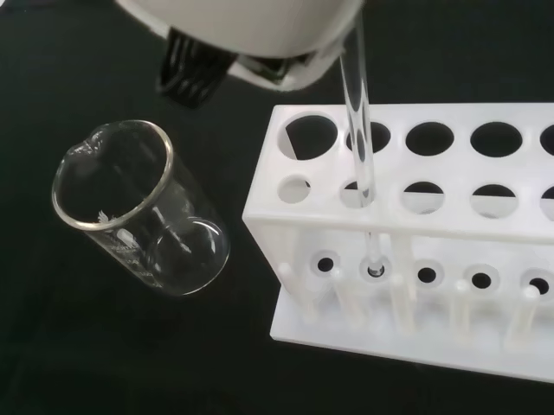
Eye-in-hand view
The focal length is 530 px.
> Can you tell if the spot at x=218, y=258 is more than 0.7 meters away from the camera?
Nope.
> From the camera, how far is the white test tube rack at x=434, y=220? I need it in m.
0.222 meters.
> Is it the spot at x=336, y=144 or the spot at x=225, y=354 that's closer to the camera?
The spot at x=336, y=144.
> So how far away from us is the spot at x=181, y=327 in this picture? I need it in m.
0.325 meters.
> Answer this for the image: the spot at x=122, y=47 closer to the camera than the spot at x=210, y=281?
Nope.
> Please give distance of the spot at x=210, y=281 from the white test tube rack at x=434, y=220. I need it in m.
0.163 meters.
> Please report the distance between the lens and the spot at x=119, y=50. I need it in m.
0.489 meters.
